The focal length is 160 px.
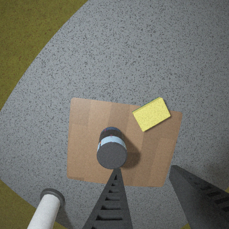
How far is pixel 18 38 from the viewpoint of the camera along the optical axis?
1.157m

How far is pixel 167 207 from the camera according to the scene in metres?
0.516

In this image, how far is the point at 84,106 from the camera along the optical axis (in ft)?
1.408

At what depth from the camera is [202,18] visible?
1.263 feet

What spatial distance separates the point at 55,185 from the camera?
0.479m

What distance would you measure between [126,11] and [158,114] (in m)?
0.296

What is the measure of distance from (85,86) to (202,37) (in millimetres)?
380

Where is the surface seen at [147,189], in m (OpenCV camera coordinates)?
(0.113, 0.252, 0.492)

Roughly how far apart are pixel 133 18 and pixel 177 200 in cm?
62.6

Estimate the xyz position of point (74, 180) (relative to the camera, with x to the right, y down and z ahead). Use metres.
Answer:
(-0.128, 0.213, 0.476)

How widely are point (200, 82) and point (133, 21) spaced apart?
0.259 meters

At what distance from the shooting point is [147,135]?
45.2 cm

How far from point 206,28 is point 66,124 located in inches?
20.24

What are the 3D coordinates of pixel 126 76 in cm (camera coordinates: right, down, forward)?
(3.2, -10.0, 41.7)

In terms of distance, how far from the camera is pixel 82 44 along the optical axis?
395 mm

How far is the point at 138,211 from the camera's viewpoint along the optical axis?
1.681 feet

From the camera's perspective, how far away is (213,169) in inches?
19.29
